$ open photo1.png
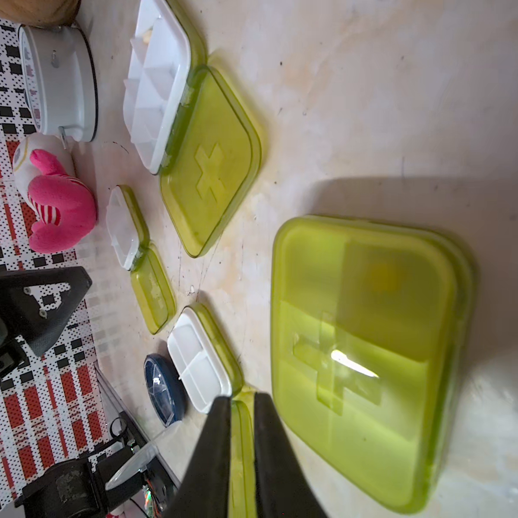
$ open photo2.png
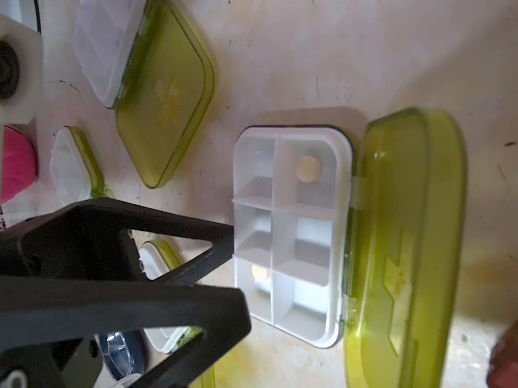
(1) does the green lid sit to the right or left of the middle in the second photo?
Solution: Left
